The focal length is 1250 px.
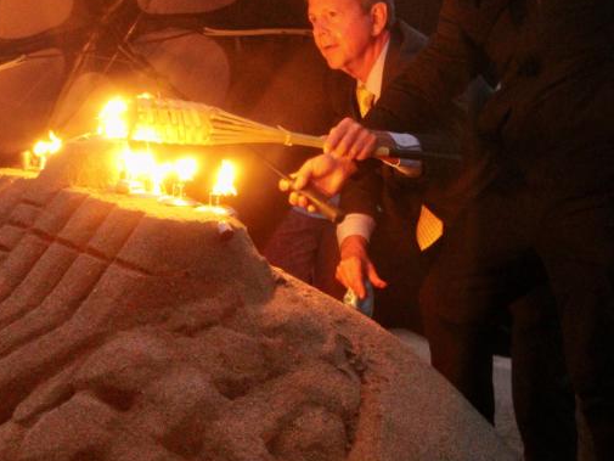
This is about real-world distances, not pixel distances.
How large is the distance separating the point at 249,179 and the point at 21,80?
3.24 feet

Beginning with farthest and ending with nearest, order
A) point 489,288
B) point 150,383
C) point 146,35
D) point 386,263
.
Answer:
1. point 386,263
2. point 146,35
3. point 489,288
4. point 150,383

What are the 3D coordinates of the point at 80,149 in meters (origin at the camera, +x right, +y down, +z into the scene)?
(-0.68, -0.24, 3.74)

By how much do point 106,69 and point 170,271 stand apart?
187 centimetres

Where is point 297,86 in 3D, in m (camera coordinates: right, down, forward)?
(-0.04, -0.58, 5.07)

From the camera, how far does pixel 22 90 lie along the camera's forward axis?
4.87 metres

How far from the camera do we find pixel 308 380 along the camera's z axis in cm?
321

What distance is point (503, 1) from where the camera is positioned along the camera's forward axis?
352 cm

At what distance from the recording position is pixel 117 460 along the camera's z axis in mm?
2959

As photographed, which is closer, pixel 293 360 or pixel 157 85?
pixel 293 360

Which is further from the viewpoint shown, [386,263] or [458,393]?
[386,263]

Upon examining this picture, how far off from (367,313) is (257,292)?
5.11 ft

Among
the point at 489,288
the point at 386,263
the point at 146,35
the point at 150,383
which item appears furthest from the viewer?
the point at 386,263

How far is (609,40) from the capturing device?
3357 millimetres

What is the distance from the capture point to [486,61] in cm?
379

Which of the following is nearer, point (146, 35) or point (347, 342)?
point (347, 342)

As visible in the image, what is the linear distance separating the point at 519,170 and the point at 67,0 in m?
2.06

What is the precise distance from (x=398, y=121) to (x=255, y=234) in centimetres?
147

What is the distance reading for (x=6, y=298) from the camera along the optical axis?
3400 millimetres

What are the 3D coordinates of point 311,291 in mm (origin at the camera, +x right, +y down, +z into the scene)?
(13, 169, 3497)

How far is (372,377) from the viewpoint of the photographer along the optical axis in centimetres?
339

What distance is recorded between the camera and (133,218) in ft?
10.9

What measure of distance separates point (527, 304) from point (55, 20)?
84.5 inches
